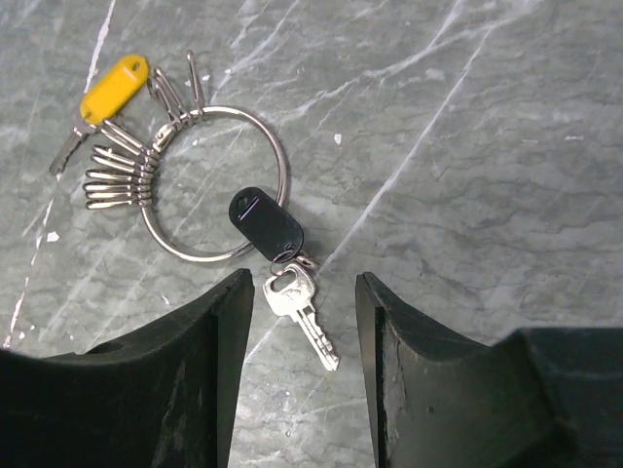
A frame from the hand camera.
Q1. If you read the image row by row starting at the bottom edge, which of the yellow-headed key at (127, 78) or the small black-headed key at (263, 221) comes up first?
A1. The small black-headed key.

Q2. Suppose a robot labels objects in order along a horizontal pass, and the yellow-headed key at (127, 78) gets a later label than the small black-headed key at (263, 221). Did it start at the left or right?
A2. Right.

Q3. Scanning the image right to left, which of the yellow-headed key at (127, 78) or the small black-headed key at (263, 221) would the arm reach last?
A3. The yellow-headed key.

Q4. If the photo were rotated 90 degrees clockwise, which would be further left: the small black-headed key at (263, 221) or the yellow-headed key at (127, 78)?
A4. The small black-headed key.

